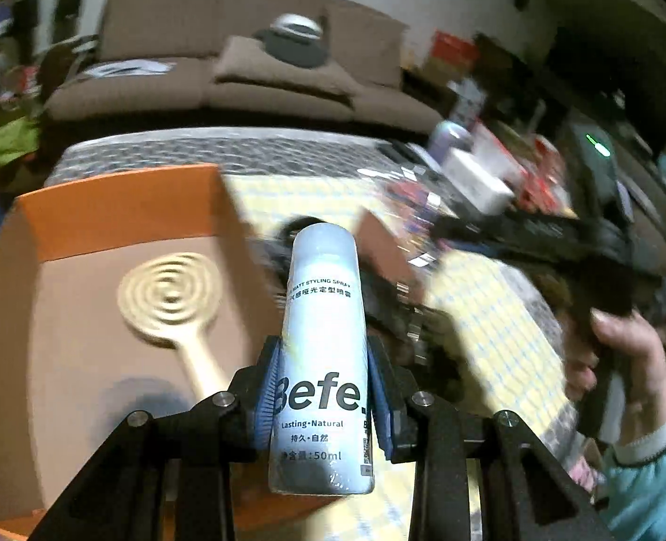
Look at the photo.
- From where the camera stands, is the pale spiral-headed paddle seen at (x=169, y=296) or the white styling spray can seen at (x=322, y=343) closer?
= white styling spray can
- How far away from the viewer does the spot at pixel (x=535, y=386) sit (centimetres)? Roughly is fine. Digits only.
= 33
- Determine the distance from the orange box seen at (x=108, y=221) to the white styling spray can seen at (x=322, y=343). Use centimetres. Roughly is fine. Digits only.
= 27
- How far are the pale spiral-headed paddle seen at (x=169, y=296) and the spot at pixel (x=383, y=118) from each other (centimetres)? Roughly is fine. Digits only.
= 125
- Okay, the orange box seen at (x=108, y=221) versus the spot at pixel (x=383, y=118): which one's closer to the camera?
= orange box seen at (x=108, y=221)
